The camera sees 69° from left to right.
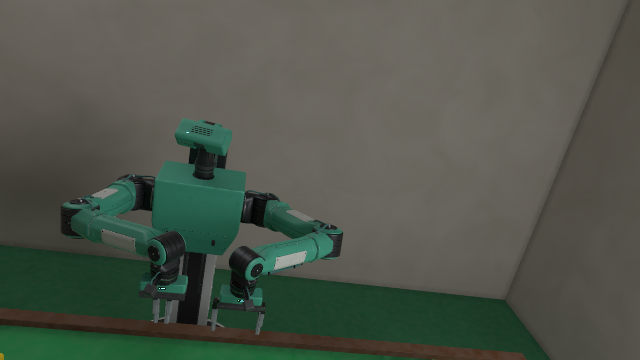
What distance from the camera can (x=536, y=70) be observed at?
119.35 inches

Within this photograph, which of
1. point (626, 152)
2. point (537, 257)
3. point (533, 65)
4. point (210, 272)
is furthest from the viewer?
point (537, 257)

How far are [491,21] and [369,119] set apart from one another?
94.7cm

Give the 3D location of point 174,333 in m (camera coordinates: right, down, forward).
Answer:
(-0.478, 0.504, 1.540)

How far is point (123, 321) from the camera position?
5.053 feet

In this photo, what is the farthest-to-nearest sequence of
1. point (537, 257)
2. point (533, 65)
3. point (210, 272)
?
1. point (537, 257)
2. point (533, 65)
3. point (210, 272)

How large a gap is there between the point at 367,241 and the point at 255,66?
1.452 metres

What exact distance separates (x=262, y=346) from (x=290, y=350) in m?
0.097

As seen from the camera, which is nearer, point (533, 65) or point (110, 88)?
point (110, 88)

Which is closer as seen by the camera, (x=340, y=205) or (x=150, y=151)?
(x=150, y=151)

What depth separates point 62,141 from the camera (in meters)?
2.858

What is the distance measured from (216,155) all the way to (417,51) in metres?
1.604

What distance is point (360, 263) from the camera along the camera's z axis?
3442 millimetres

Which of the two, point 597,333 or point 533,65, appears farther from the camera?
point 533,65

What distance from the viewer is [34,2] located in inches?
100.61

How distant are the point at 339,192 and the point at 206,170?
1.575 m

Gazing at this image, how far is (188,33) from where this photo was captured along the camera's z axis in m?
2.705

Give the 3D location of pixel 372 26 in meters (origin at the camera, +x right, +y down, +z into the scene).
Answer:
(0.314, -0.919, 2.809)

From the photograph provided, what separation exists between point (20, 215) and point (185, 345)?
2112 millimetres

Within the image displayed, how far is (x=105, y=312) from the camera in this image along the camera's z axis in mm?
2691

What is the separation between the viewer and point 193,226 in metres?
1.747

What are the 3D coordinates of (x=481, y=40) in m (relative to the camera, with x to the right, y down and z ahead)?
(1.004, -0.867, 2.916)

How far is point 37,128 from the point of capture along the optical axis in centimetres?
281.1
